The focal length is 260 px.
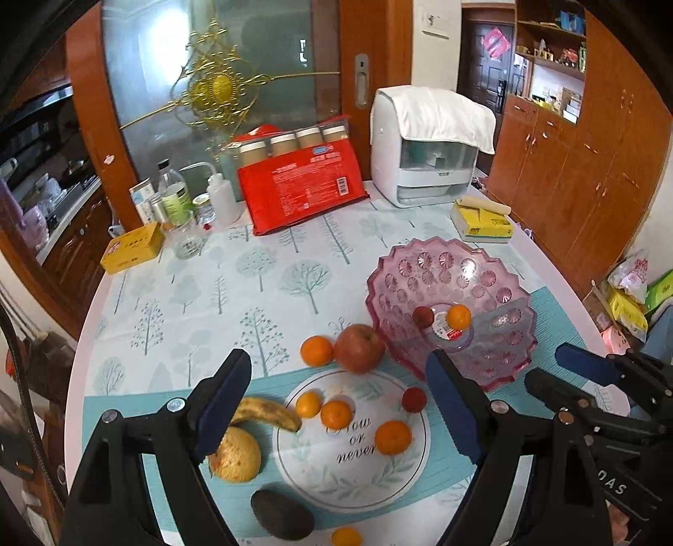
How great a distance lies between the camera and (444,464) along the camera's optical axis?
0.828 ft

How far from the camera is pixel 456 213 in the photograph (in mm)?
551

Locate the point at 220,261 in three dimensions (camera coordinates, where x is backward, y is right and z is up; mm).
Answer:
(-509, -242, 51)

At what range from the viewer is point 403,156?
497 millimetres

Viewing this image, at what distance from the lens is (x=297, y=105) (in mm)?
558

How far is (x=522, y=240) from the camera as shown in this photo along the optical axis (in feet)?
1.765

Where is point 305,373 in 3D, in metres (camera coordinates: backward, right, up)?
(-0.350, -0.042, -0.126)

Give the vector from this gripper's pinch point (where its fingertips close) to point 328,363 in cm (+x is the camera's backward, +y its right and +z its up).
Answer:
(-23.0, -0.9, -7.8)

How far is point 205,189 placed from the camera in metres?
0.573

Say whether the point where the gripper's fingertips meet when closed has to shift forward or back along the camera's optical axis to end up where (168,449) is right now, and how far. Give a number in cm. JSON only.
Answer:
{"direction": "back", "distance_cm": 8.0}

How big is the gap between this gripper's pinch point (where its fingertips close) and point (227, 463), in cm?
21.8

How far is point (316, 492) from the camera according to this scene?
0.240 meters

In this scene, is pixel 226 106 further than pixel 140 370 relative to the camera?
Yes

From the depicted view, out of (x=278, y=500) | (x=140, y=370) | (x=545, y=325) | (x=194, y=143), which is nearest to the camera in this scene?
(x=278, y=500)

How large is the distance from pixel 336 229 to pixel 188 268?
1.114ft

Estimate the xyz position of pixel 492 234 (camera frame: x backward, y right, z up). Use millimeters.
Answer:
(-507, 361, 115)

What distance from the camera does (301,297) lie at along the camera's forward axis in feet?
1.446

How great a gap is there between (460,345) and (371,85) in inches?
25.27

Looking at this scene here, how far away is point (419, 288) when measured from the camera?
0.425 m

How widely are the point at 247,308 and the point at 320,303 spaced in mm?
127

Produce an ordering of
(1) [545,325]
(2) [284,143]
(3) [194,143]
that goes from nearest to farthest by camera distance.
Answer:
(1) [545,325], (2) [284,143], (3) [194,143]

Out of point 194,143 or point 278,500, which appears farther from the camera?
point 194,143

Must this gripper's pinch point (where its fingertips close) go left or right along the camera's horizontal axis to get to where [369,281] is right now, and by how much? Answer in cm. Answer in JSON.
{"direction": "right", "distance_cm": 4.9}

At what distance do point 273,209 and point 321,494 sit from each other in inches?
20.17

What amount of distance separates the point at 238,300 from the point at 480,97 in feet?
10.742

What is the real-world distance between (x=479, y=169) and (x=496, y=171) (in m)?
0.821

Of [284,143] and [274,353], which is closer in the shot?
[274,353]
